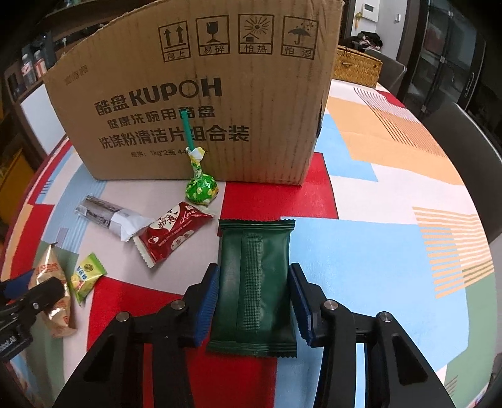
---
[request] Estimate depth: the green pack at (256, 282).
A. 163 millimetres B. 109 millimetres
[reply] B
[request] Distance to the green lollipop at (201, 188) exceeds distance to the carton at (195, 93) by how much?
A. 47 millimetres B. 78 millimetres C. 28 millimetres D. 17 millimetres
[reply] A
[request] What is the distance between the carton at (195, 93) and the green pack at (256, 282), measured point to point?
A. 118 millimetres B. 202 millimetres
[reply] A
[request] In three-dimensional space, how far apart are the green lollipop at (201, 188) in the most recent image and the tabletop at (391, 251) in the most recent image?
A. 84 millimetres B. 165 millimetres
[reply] B
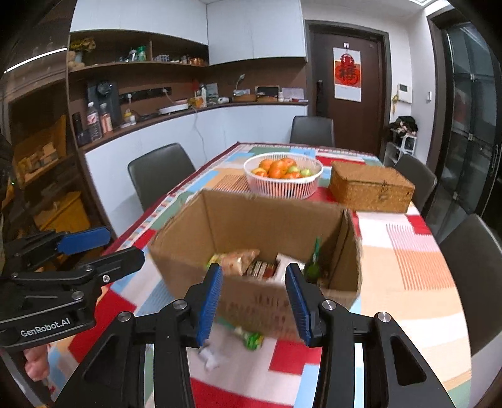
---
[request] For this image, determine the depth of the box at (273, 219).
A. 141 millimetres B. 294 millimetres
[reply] B
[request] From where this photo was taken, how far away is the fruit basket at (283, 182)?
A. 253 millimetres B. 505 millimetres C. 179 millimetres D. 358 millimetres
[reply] B
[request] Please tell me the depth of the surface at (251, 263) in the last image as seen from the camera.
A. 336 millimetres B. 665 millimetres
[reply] A
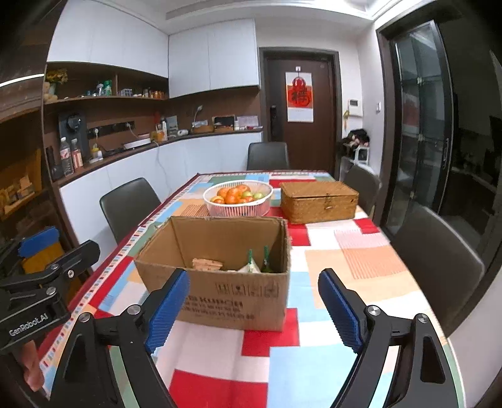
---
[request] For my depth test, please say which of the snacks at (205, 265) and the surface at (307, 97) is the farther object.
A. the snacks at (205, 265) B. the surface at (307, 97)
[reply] B
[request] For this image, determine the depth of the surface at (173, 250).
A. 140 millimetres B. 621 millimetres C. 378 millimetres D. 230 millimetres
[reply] C
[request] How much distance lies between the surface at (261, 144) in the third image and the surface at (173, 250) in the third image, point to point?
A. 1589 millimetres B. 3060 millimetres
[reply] A
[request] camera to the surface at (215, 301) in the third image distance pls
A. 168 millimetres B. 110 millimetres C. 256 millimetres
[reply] C
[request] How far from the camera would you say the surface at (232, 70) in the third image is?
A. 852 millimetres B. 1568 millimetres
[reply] B
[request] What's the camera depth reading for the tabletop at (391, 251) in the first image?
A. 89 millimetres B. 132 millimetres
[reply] B
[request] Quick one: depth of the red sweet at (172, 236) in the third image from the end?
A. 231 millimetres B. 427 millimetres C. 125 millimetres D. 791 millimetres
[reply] C
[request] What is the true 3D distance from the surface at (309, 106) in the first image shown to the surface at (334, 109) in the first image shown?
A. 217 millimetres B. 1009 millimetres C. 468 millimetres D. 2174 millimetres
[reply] A
